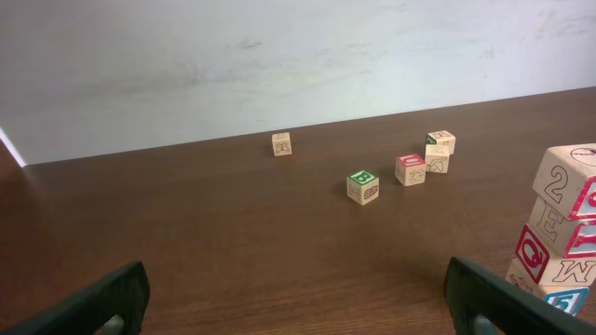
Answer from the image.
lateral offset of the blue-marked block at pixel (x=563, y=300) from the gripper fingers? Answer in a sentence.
The side-to-side move that centers the gripper on the blue-marked block at pixel (x=563, y=300) is 176 mm right.
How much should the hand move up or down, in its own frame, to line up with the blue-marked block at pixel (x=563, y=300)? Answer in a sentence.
The vertical component of the blue-marked block at pixel (x=563, y=300)'s offset from the gripper axis, in the wrist image, is 94 mm down.
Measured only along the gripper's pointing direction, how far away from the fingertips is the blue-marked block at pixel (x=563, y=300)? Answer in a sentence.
The axial distance from the jaws to the blue-marked block at pixel (x=563, y=300) is 69 mm.
